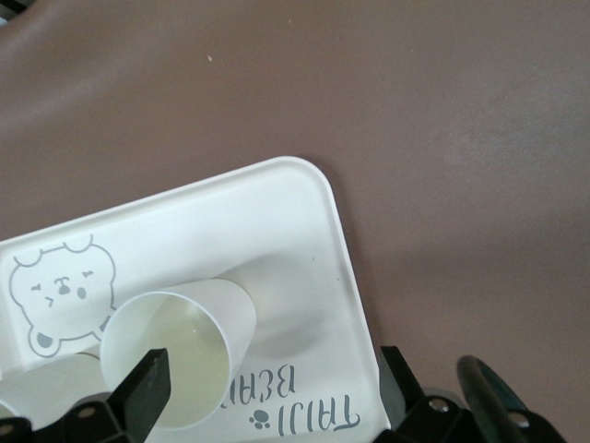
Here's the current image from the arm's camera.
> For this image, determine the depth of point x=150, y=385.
13.1 cm.
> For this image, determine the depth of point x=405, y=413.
11.2 cm.
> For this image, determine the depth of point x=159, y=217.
27.6 cm.
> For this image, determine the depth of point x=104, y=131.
28.3 cm.
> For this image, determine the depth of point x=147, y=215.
27.7 cm.
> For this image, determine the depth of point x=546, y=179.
23.2 cm.
